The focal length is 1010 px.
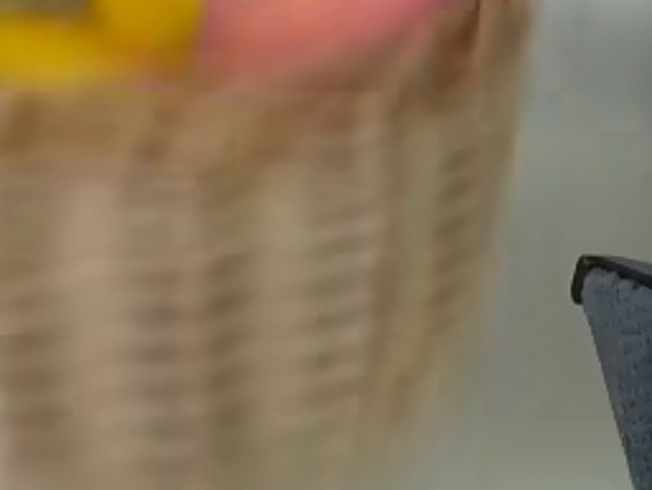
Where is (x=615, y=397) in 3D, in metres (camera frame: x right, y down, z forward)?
(0.028, 0.015, 0.105)

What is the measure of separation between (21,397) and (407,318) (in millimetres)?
85

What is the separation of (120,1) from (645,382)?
0.225 meters

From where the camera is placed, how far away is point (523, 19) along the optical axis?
21.5cm

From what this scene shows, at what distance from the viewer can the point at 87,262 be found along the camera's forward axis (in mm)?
175

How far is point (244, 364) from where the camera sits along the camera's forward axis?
203 millimetres

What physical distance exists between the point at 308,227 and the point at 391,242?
0.023 meters

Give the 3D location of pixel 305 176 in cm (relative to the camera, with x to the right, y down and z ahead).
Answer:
(-0.4, -1.2, 18.1)

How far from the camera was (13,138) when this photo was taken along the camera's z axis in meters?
0.160

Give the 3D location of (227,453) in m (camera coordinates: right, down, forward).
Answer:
(-0.022, 0.045, 0.217)

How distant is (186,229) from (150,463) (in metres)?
0.060

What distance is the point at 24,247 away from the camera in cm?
17.2

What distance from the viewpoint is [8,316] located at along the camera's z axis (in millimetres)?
180

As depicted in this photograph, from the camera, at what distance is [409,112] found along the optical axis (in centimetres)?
18.9

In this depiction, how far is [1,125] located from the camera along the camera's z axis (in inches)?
6.24

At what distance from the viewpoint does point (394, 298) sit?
21.6 cm

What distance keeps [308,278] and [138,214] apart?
1.60 inches
